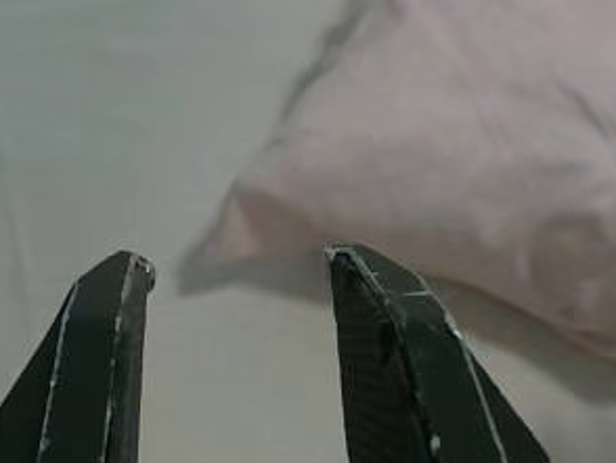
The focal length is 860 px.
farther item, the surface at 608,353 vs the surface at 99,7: the surface at 99,7
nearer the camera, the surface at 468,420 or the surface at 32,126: the surface at 468,420
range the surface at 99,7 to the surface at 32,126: 6.2 inches
